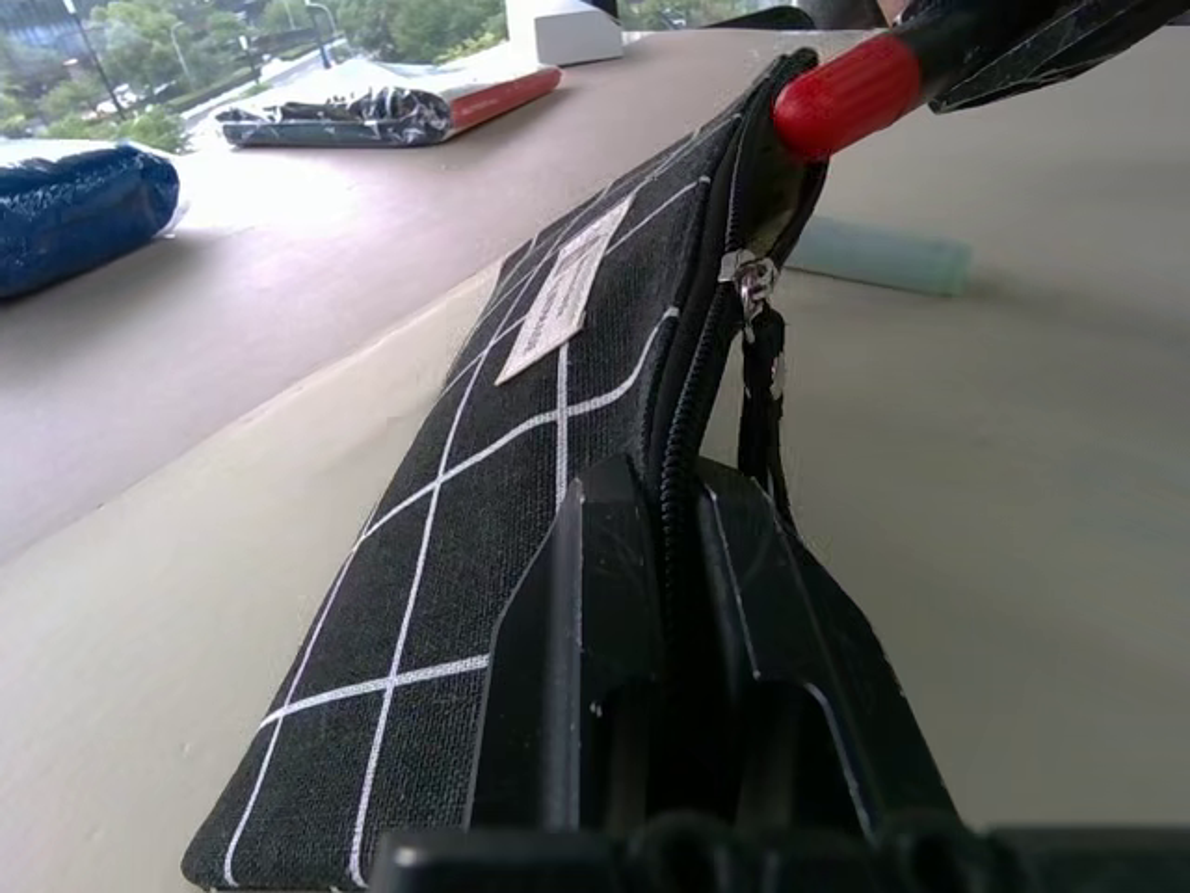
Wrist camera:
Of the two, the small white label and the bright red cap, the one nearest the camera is the bright red cap.
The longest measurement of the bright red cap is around 2.9 cm.
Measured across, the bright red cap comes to 1.4 cm.
